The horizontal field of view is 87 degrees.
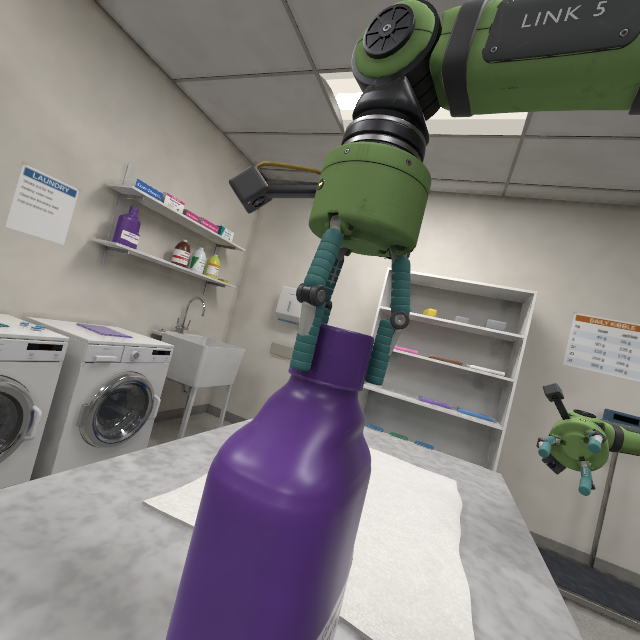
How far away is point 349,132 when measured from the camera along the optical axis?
24.2cm

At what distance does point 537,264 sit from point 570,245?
10.83 inches

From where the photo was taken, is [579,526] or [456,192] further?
[456,192]

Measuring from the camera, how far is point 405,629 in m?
0.355

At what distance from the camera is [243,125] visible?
288.0cm

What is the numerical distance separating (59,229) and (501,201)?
334.7cm

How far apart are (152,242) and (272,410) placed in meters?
2.855

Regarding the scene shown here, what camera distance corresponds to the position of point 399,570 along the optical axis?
45.0 cm

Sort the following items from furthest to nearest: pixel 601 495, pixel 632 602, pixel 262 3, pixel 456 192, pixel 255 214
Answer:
pixel 255 214
pixel 456 192
pixel 601 495
pixel 632 602
pixel 262 3

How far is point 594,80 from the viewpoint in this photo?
0.186 meters

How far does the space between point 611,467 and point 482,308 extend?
1.421 metres

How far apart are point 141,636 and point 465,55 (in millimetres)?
502

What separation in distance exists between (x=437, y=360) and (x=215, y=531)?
2.595 meters

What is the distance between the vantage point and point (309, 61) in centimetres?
200.4

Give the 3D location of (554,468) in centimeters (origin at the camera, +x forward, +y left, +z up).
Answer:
(59.2, -41.3, -26.2)

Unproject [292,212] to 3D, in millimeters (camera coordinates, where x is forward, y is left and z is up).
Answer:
(3682, 301, 1178)

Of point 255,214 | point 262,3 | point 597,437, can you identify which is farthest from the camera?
point 255,214

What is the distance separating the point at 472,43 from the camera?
210mm

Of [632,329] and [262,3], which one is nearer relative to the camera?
[262,3]

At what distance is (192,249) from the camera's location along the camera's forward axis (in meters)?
3.065

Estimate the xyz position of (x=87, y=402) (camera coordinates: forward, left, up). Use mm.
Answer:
(1837, 1272, -451)

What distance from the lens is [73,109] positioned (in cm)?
198.8

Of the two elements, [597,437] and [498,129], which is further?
[498,129]
